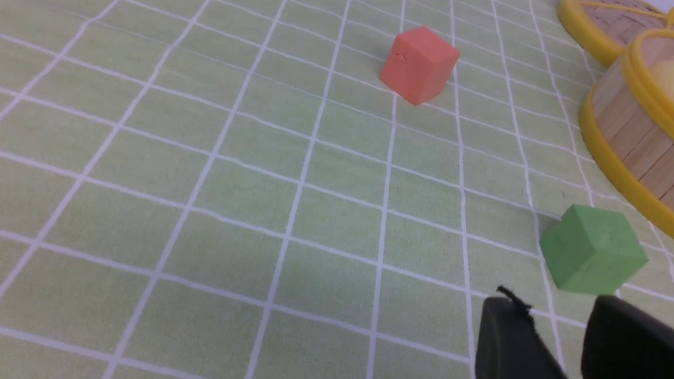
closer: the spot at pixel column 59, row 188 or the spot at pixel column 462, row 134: the spot at pixel column 59, row 188
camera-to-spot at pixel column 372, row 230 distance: 0.274 m
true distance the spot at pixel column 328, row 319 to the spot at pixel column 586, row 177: 0.239 m
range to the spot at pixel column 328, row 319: 0.229 m
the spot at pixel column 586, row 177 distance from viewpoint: 0.372 m
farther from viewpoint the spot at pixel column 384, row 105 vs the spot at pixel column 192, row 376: the spot at pixel column 384, row 105
